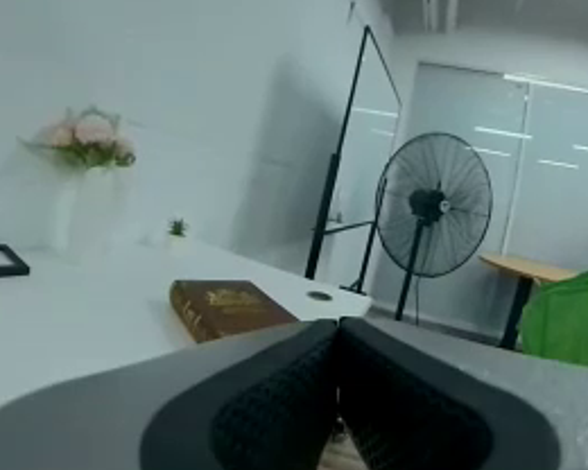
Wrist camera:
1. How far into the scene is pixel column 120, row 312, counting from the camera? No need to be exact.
22 inches.
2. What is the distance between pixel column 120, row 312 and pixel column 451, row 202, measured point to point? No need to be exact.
68 inches.
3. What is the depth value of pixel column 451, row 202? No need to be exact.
71 inches.
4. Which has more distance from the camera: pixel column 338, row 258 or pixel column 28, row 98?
Pixel column 338, row 258.
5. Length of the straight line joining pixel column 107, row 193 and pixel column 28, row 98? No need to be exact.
10 inches.
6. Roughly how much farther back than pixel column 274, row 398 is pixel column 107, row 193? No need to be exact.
23 inches.
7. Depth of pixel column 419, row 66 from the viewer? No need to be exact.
116 inches.
